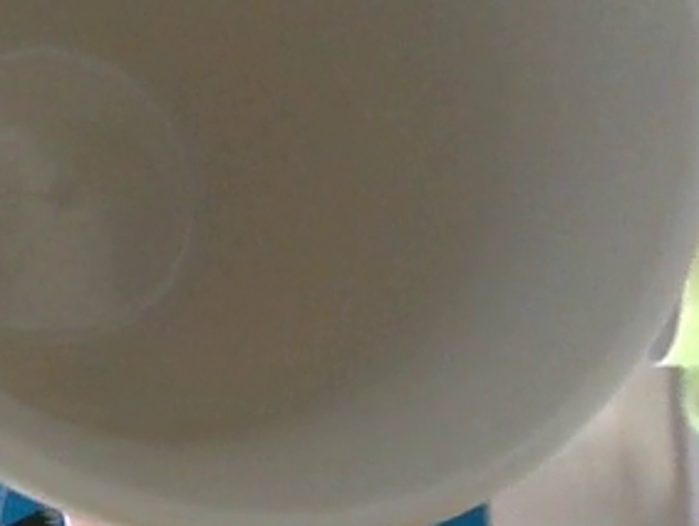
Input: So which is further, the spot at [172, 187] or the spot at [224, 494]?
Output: spot at [172, 187]
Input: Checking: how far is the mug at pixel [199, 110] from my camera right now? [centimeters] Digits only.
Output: 13.9
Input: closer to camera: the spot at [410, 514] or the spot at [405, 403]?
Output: spot at [410, 514]
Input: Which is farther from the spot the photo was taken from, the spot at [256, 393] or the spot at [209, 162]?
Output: spot at [209, 162]
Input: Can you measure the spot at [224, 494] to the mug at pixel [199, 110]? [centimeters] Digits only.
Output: 8.5
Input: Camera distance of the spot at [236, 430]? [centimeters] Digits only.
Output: 9.8
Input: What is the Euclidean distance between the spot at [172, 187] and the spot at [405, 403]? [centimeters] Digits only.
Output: 6.5
